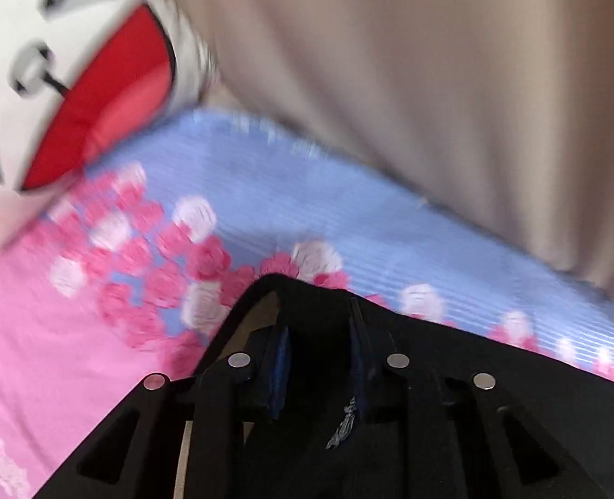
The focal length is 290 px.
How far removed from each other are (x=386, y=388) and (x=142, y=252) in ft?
0.63

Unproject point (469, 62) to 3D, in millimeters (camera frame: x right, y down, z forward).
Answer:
(84, -96, 107)

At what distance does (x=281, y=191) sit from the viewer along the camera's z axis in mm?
232

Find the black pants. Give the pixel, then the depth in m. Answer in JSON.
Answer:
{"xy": [529, 376], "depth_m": 0.123}

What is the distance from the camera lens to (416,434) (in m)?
0.05

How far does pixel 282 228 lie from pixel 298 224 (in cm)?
1.3

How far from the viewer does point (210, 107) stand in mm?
266

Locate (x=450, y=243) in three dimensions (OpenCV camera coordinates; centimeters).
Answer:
(12.7, -0.4, 22.9)

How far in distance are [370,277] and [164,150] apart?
0.22m

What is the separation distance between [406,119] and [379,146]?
0.136 ft

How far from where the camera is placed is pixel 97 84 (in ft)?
0.47

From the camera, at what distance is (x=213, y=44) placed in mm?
190

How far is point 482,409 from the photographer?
0.05 m

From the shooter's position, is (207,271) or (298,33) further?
(207,271)

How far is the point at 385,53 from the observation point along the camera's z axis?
131 mm

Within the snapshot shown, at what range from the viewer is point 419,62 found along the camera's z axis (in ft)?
0.41

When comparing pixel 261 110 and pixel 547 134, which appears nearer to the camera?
pixel 547 134

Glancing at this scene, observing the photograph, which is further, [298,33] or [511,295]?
[511,295]
